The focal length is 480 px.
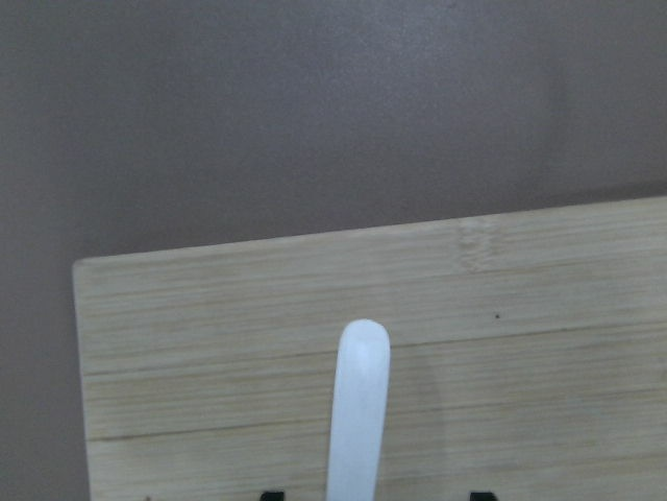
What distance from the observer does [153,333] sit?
168 millimetres

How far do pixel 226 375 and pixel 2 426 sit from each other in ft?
0.317

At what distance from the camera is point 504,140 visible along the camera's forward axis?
0.183 m

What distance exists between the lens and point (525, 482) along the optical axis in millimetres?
161

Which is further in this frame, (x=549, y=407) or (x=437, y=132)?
(x=437, y=132)

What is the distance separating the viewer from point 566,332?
163 millimetres

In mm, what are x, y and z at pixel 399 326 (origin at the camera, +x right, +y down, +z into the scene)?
(22, 26, 165)

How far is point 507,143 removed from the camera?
0.183 metres

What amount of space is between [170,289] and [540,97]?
15.4 centimetres

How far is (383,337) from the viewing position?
0.160 meters

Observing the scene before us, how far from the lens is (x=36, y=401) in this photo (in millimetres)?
185

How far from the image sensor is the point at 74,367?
0.608 feet

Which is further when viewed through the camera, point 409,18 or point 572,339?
point 409,18

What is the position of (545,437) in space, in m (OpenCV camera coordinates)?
(0.071, 0.063, 0.162)

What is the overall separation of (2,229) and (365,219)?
142mm

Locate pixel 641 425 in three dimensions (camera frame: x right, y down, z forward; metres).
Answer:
(0.103, 0.059, 0.161)

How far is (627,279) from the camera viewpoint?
16.3cm

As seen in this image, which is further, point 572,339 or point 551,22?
point 551,22

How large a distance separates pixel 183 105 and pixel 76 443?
136mm

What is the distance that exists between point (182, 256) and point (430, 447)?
0.108 m

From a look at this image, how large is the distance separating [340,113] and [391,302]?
0.075 m
